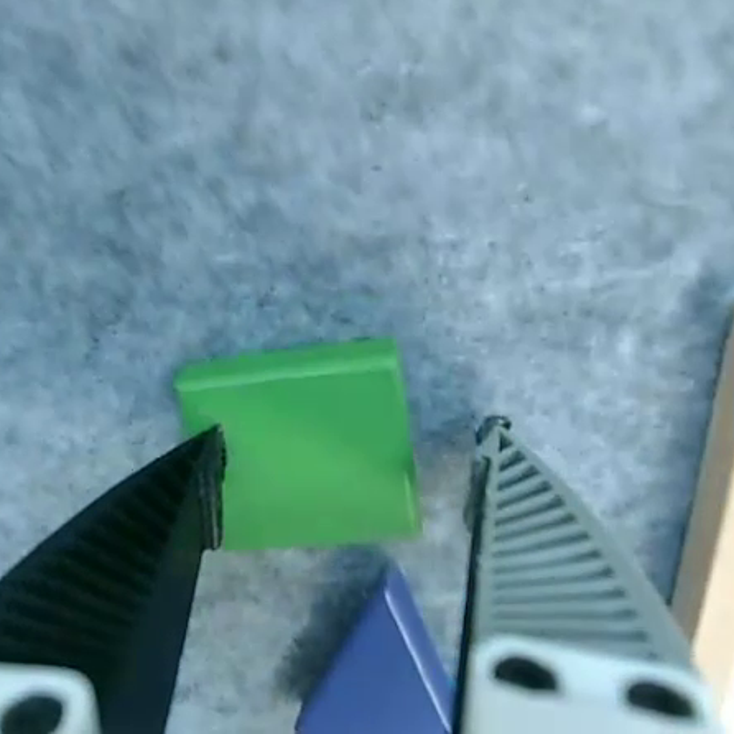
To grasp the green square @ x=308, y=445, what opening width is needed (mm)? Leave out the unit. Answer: 28
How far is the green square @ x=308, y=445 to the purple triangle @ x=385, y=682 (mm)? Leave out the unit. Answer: 53
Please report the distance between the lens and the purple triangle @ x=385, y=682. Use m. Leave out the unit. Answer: 0.135
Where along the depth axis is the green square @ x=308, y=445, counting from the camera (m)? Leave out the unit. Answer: 0.113
